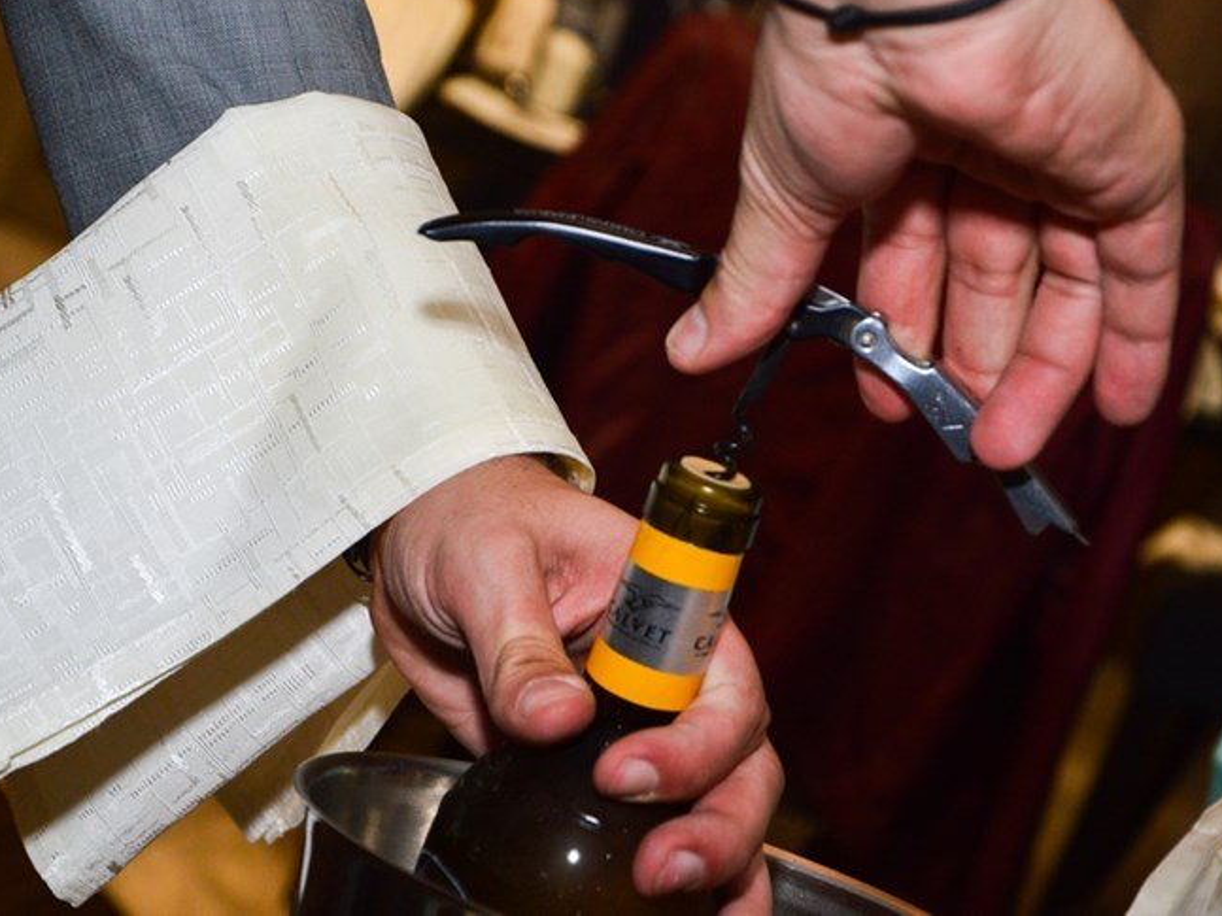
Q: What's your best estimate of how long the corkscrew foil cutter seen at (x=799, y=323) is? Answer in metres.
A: 0.164 metres.
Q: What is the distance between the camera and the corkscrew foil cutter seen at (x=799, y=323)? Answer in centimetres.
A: 60.2 centimetres.
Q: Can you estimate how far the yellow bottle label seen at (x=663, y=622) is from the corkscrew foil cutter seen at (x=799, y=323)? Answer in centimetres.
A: 8.2 centimetres.
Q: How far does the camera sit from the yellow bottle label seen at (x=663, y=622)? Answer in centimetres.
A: 56.8 centimetres.
